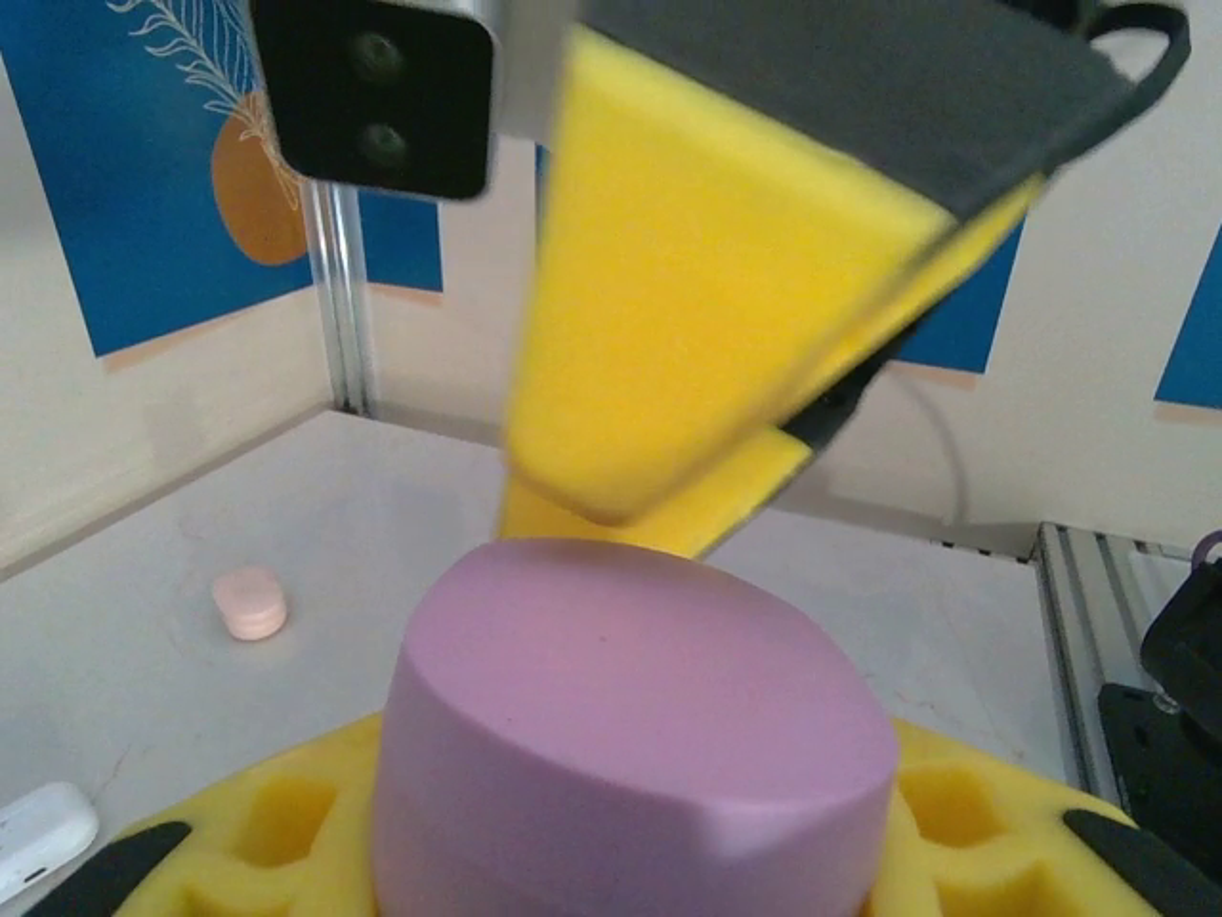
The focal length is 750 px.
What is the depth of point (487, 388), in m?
0.824
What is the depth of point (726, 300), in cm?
6.2
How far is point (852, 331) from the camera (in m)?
0.066
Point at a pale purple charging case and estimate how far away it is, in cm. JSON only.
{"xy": [625, 734], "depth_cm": 4.7}
